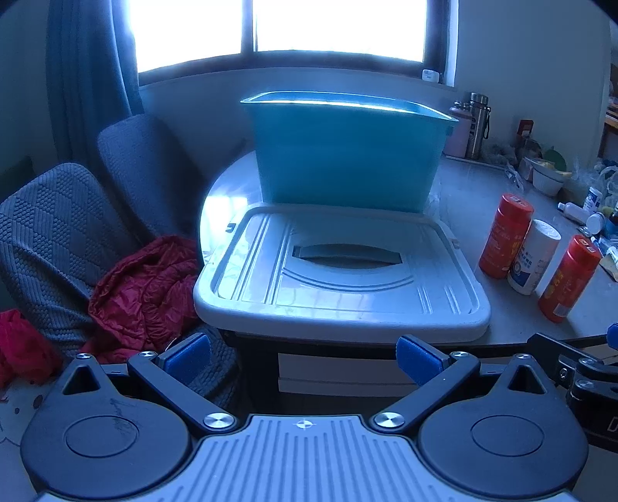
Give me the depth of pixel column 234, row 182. Its depth is about 56.5 cm.
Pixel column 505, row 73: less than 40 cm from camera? no
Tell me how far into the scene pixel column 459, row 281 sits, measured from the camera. 32.4 cm or so.
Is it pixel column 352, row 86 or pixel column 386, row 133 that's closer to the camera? Pixel column 386, row 133 is nearer the lens.
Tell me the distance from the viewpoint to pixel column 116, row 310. Somewhere near 57.3 cm.
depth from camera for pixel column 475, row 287 It's 30.3 cm away.
